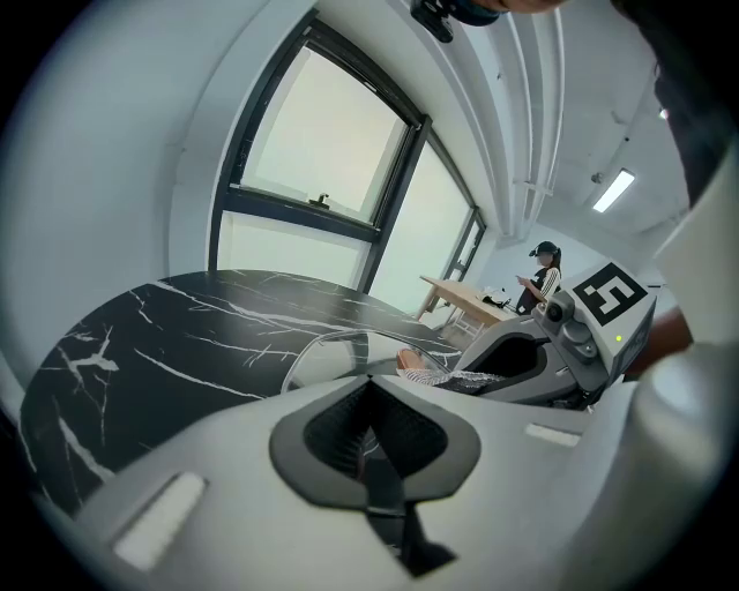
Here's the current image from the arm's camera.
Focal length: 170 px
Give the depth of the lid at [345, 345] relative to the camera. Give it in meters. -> roughly 0.31 meters
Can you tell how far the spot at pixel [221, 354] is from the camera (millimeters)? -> roughly 187 millimeters
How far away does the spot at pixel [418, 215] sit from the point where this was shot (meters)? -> roughly 1.42 meters
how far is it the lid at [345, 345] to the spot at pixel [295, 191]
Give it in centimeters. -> roughly 78 centimeters
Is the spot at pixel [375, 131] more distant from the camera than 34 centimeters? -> yes
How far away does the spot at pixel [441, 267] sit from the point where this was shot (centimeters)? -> roughly 231 centimeters
